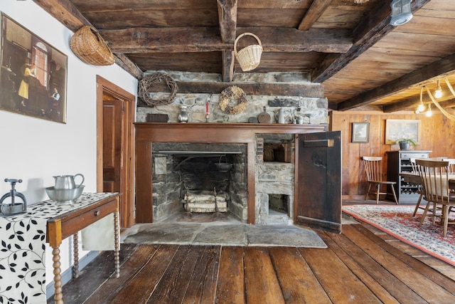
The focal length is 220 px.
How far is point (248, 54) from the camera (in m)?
2.012
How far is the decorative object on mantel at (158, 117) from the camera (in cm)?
317.2
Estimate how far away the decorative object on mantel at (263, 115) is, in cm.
317.0
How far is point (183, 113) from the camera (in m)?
3.131
